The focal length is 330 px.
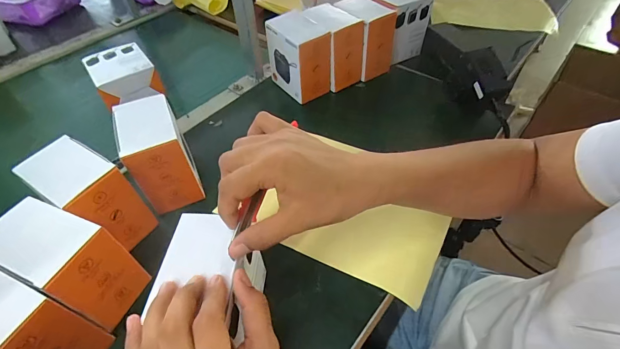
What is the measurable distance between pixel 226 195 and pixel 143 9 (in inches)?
32.61

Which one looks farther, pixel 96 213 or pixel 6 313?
pixel 96 213

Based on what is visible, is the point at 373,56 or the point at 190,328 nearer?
the point at 190,328

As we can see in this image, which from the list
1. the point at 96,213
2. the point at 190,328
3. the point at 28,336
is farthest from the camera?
the point at 96,213

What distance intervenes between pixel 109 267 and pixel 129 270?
30mm

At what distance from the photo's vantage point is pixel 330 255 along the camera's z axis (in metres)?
0.386

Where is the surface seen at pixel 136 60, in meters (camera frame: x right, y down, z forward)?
(-0.299, -0.197, 0.567)

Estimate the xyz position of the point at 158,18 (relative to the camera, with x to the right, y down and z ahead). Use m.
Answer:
(-0.379, -0.389, 0.823)

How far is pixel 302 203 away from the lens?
253 mm

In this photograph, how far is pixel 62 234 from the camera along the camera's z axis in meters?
0.295

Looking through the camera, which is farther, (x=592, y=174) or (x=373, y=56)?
(x=373, y=56)

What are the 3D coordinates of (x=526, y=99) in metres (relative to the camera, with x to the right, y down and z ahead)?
(1.069, -0.368, 1.629)

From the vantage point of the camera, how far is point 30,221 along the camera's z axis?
30.4 centimetres

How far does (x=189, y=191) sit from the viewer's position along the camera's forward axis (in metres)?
0.436

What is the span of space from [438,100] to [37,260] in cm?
56.8

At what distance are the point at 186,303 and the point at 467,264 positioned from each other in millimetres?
489

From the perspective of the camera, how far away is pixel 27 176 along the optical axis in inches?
13.31

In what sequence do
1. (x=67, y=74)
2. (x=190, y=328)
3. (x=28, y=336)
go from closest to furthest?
1. (x=190, y=328)
2. (x=28, y=336)
3. (x=67, y=74)

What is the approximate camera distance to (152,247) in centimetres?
44.3

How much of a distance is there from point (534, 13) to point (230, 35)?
759mm

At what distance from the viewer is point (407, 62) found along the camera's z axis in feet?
2.152

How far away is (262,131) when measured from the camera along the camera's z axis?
301 millimetres

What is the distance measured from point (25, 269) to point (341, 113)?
0.483 m
